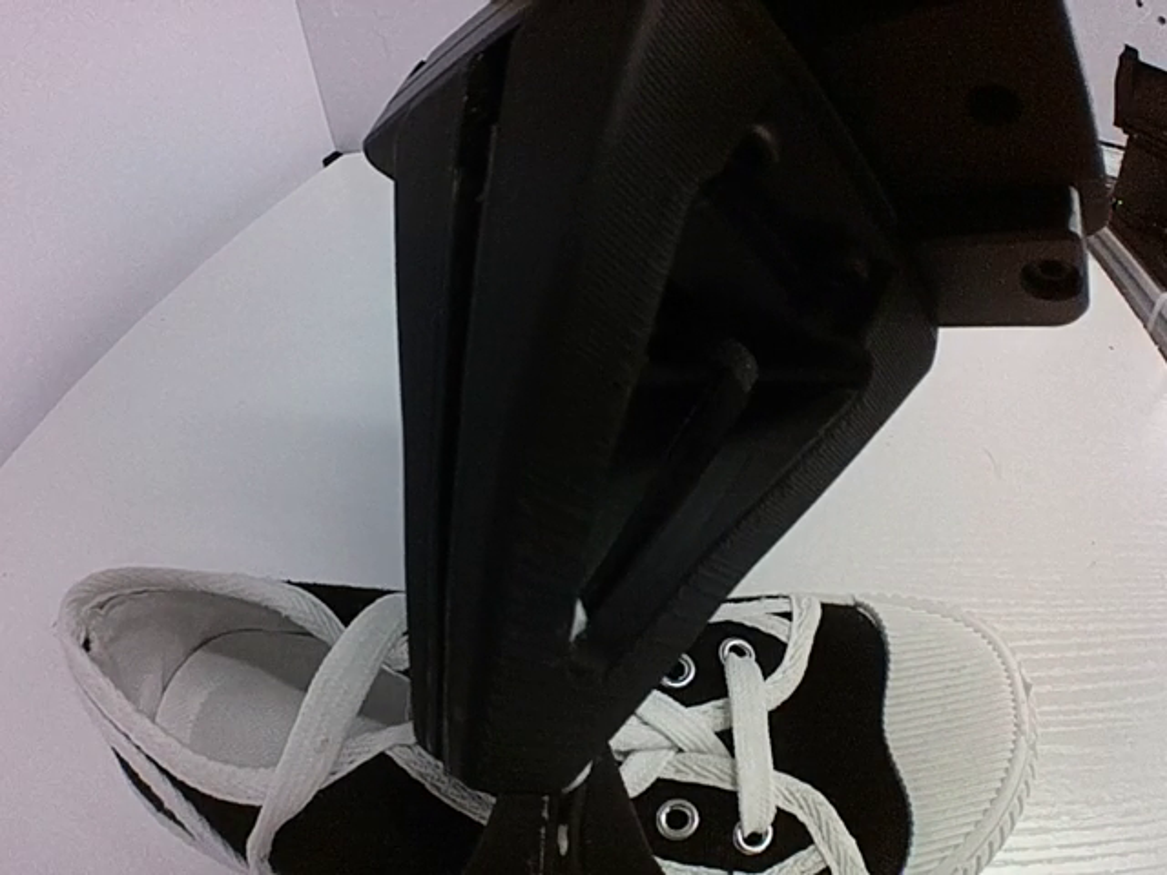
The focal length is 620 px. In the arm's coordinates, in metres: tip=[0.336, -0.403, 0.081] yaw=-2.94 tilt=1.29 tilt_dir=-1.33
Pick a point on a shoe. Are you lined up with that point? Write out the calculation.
Shoe: at (252, 715)
Spot straight below the gripper: (564, 749)
Gap right in the image ≈ -0.091 m
Gap up in the image ≈ 0.020 m
Image right, in the arm's axes = (cos(yaw), sin(yaw)) = (cos(-2.94), sin(-2.94)) = (-0.980, -0.200)
Image up, in the arm's axes = (-sin(yaw), cos(yaw)) = (0.200, -0.980)
Move = gap right × image right + gap up × image up = -0.091 × (-0.980, -0.200) + 0.020 × (0.200, -0.980) = (0.093, -0.001) m
Goal = tip + move = (0.336, -0.403) + (0.093, -0.001) = (0.429, -0.404) m
Length of the move = √(0.093² + (-0.001)²) = 0.093 m
Lined up (within 0.02 m)? 0.093 ≥ 0.02, so no
